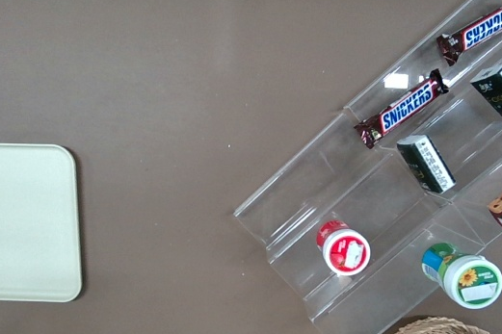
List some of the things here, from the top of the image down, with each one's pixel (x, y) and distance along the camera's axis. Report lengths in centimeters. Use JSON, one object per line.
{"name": "chocolate candy bar", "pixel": [373, 129], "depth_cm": 51.5}
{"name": "small black box", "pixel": [432, 172], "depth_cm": 44.0}
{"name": "red white jar", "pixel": [345, 250], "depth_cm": 40.9}

